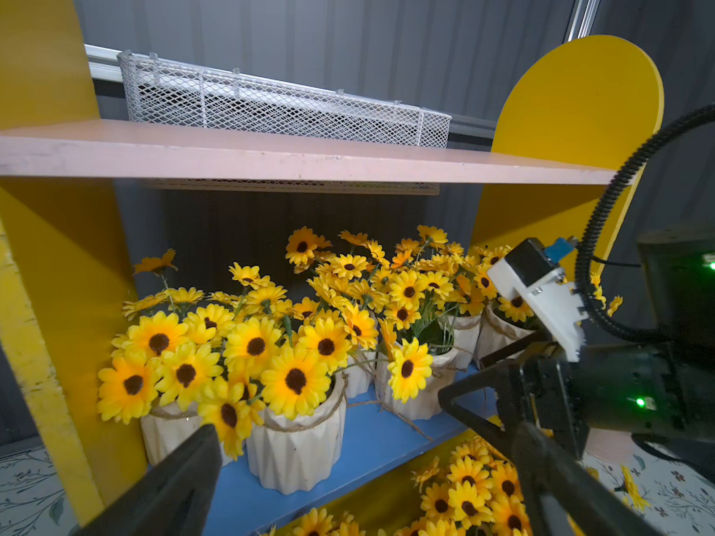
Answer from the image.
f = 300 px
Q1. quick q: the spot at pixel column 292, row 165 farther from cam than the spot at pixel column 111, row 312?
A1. no

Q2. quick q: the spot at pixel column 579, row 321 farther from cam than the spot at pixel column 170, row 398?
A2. yes

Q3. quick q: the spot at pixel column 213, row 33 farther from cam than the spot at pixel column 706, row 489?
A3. no

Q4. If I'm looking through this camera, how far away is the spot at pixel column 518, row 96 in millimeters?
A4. It's about 427 millimetres away.

